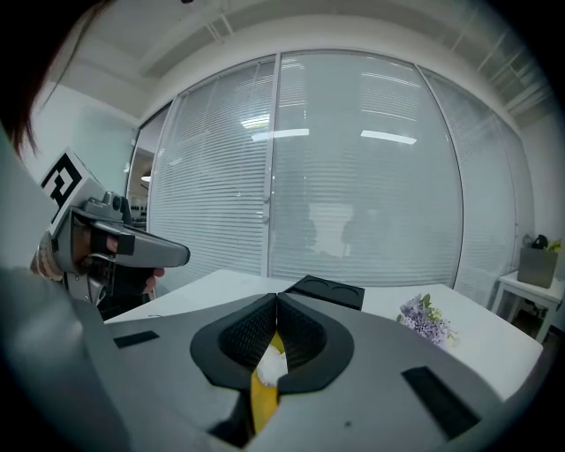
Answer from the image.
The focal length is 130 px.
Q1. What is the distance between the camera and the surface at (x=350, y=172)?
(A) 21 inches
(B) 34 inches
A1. A

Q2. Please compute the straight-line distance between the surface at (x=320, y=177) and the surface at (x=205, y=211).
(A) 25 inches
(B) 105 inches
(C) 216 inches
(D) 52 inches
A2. A

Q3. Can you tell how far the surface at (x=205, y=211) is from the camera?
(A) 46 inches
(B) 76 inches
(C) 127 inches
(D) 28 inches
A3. D

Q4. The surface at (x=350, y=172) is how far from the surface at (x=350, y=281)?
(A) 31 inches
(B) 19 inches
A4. B

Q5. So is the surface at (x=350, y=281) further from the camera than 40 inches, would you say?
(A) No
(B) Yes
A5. A

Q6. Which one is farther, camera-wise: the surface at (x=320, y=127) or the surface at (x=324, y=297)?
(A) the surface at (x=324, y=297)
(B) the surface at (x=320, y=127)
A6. B

